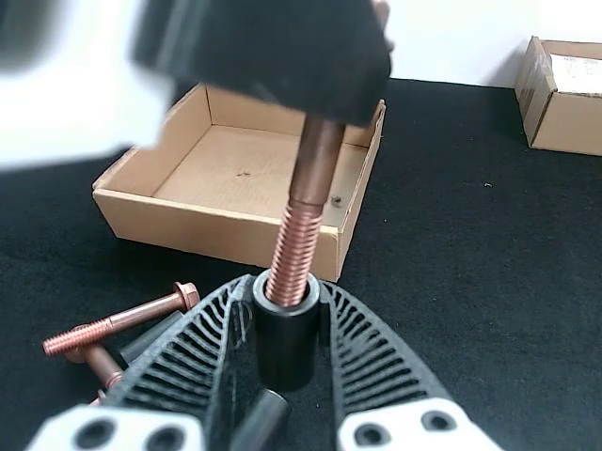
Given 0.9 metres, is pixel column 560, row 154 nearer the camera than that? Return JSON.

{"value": true}

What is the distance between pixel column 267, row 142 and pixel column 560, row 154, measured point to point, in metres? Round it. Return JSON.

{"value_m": 0.25}

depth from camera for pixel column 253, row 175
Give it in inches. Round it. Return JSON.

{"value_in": 14}

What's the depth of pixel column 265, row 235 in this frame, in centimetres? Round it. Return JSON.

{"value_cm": 26}

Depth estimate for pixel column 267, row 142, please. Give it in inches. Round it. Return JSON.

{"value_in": 15}

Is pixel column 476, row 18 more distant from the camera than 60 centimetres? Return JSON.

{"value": false}

